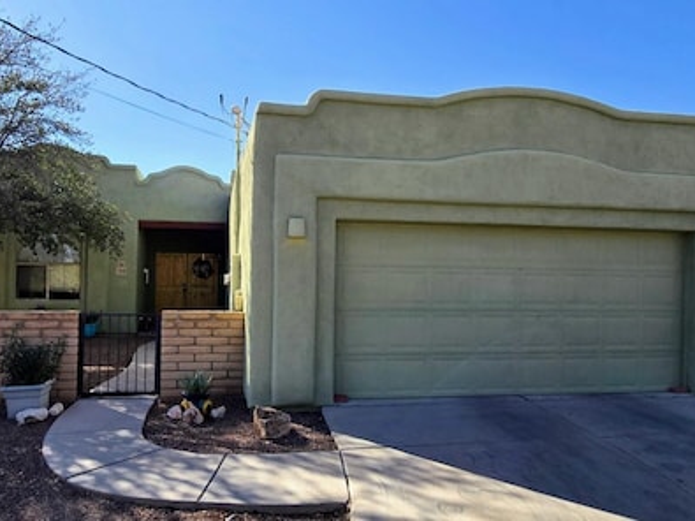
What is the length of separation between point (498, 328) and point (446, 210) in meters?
1.64

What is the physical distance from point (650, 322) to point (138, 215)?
1081 centimetres

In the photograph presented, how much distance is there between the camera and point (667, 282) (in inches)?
298

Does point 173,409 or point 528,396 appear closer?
point 173,409

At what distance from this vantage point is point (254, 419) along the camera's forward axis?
5.34m

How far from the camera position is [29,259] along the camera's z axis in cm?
1247

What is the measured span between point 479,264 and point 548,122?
1.94m

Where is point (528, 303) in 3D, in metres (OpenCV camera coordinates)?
(2.24, 0.54, 7.05)

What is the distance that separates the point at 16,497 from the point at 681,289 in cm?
792

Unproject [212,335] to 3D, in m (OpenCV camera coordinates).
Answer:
(-1.66, 0.91, 6.43)

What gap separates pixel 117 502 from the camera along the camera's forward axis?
361 cm

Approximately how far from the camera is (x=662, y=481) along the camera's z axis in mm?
4396

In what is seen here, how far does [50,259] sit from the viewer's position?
1246cm

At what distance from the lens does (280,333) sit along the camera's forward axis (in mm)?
5950

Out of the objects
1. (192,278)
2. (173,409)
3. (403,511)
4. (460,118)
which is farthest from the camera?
(192,278)

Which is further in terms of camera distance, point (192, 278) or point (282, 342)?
point (192, 278)

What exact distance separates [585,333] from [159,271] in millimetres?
11275

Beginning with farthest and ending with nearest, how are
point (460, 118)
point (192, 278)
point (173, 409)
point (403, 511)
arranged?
point (192, 278)
point (460, 118)
point (173, 409)
point (403, 511)

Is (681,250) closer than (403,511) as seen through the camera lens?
No

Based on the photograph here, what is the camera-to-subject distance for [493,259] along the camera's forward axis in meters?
6.96

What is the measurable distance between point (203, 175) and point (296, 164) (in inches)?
316

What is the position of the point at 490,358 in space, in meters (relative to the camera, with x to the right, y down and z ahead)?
(1.74, 1.21, 6.91)

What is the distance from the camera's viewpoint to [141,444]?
4698mm
